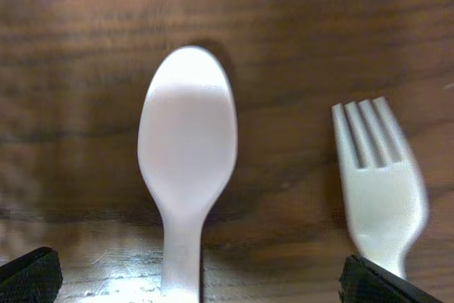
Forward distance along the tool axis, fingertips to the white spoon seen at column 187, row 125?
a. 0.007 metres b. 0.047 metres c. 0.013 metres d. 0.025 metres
d. 0.025 metres
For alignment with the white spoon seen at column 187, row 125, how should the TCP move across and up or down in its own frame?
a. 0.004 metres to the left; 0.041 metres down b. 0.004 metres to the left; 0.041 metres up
b. 0.004 metres to the left; 0.041 metres up
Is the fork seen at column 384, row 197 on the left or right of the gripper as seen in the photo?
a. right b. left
a. right
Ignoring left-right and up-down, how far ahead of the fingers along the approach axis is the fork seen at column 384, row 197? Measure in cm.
1.5 centimetres
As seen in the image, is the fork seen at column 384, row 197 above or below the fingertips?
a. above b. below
a. above
